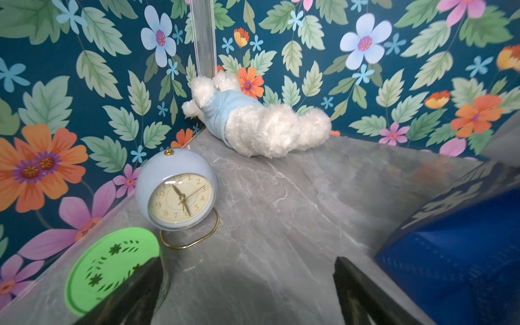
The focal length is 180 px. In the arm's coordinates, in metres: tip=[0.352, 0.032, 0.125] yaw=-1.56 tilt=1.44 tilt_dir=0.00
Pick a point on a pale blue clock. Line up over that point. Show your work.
Pale blue clock: pixel (177, 196)
Going straight down, the gripper lands: below the image
Gap right in the image ≈ -0.081 m
Gap up in the image ≈ 0.101 m
Image right, in the arm's axes = (cos(yaw), sin(yaw)) = (cos(-1.56), sin(-1.56)) = (0.011, -1.000)
Image up, in the arm's axes = (-sin(yaw), cos(yaw)) = (1.000, 0.011)
Move = gap right × image right + gap up × image up = -0.081 × (0.011, -1.000) + 0.101 × (1.000, 0.011) = (0.100, 0.082) m
Target = tip + move = (0.352, 0.032) + (0.100, 0.082) = (0.452, 0.114) m
Length of the move = √(0.100² + 0.082²) = 0.129 m
Lined up before the move (within 0.02 m)? 0.129 ≥ 0.02, so no
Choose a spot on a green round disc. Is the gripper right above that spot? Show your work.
Green round disc: pixel (110, 267)
Going straight down, the gripper lands: below the image
Gap right in the image ≈ -0.118 m
Gap up in the image ≈ 0.031 m
Image right, in the arm's axes = (cos(yaw), sin(yaw)) = (cos(-1.56), sin(-1.56)) = (0.011, -1.000)
Image up, in the arm's axes = (-sin(yaw), cos(yaw)) = (1.000, 0.011)
Move = gap right × image right + gap up × image up = -0.118 × (0.011, -1.000) + 0.031 × (1.000, 0.011) = (0.030, 0.118) m
Target = tip + move = (0.352, 0.032) + (0.030, 0.118) = (0.382, 0.150) m
Length of the move = √(0.030² + 0.118²) = 0.122 m
Lined up (within 0.02 m)? 0.122 ≥ 0.02, so no
